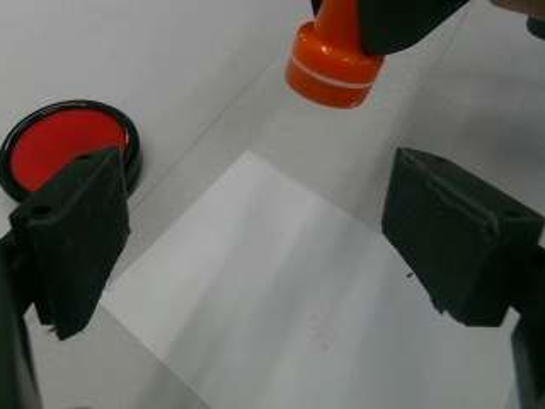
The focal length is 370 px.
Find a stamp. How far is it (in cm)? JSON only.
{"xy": [332, 67], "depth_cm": 9.2}
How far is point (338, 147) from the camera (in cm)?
20.3
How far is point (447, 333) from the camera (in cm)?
15.1
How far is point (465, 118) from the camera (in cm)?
21.8
